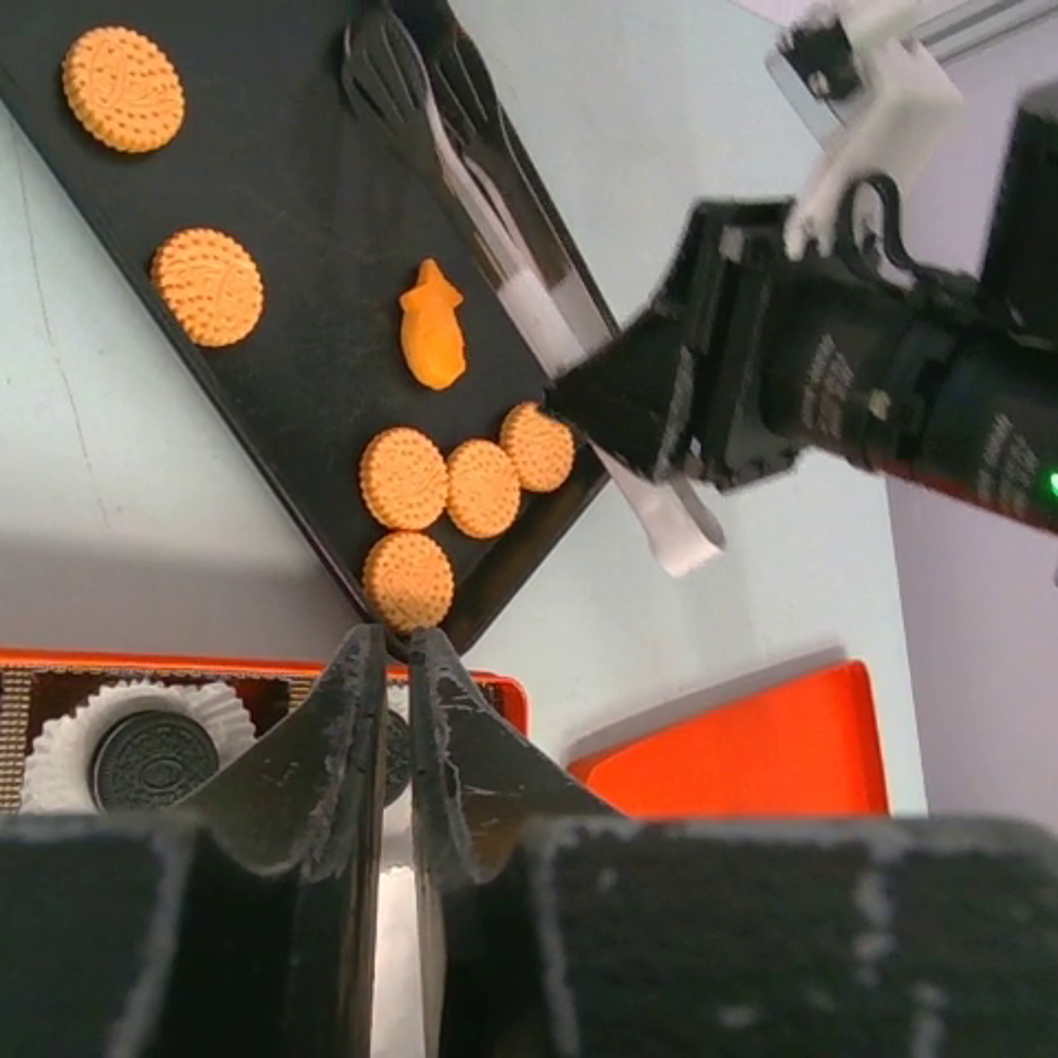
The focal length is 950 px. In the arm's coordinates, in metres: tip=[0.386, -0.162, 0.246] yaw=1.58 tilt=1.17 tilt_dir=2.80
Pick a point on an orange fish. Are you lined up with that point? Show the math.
Orange fish: pixel (430, 325)
Spot straight below the gripper: (44, 666)
Offset right in the image ≈ 0.187 m
Offset up in the image ≈ 0.165 m
Image right, in the arm's axes = (cos(yaw), sin(yaw)) = (cos(1.58), sin(1.58)) = (-0.009, 1.000)
Image up, in the arm's axes = (-sin(yaw), cos(yaw)) = (-1.000, -0.009)
Move = offset right × image right + offset up × image up = 0.187 × (-0.009, 1.000) + 0.165 × (-1.000, -0.009) = (-0.167, 0.186) m
New position = tip + move = (0.386, -0.162) + (-0.167, 0.186) = (0.219, 0.024) m
Distance to move = √((-0.167)² + 0.186²) = 0.250 m
Lined up (within 0.02 m)? 0.250 ≥ 0.02, so no
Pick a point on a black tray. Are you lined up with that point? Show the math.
Black tray: pixel (274, 175)
Spot straight below the gripper: (44, 666)
Offset right in the image ≈ 0.105 m
Offset up in the image ≈ 0.220 m
Image right, in the arm's axes = (cos(yaw), sin(yaw)) = (cos(1.58), sin(1.58)) = (-0.009, 1.000)
Image up, in the arm's axes = (-sin(yaw), cos(yaw)) = (-1.000, -0.009)
Move = offset right × image right + offset up × image up = 0.105 × (-0.009, 1.000) + 0.220 × (-1.000, -0.009) = (-0.221, 0.103) m
New position = tip + move = (0.386, -0.162) + (-0.221, 0.103) = (0.165, -0.059) m
Distance to move = √((-0.221)² + 0.103²) = 0.244 m
Lined up (within 0.02 m)? 0.244 ≥ 0.02, so no
